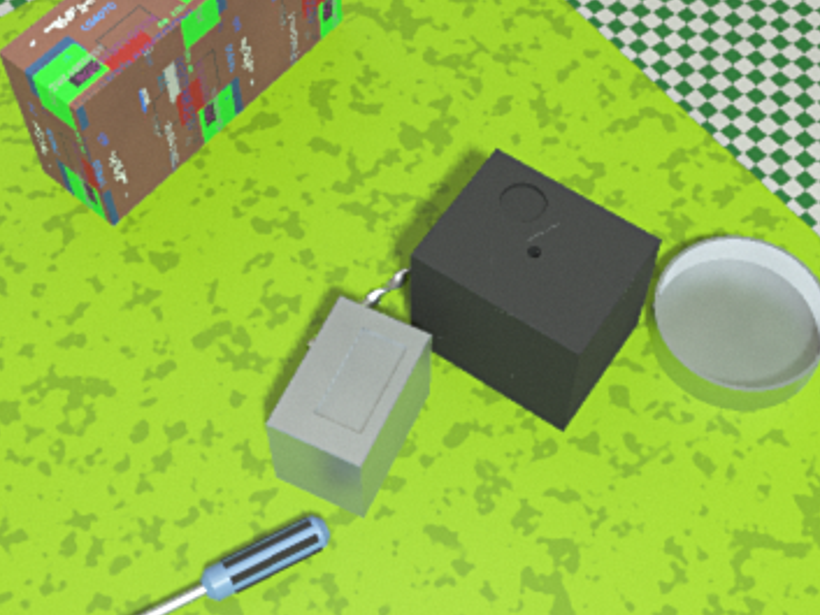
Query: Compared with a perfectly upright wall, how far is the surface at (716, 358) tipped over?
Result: 90 degrees
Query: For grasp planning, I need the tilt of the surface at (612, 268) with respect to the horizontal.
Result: 0 degrees
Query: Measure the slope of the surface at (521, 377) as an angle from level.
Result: 90 degrees
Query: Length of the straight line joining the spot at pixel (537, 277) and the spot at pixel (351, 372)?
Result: 81 millimetres
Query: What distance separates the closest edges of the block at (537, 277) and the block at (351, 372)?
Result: 16 millimetres
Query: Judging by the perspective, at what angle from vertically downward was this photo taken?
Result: 29 degrees
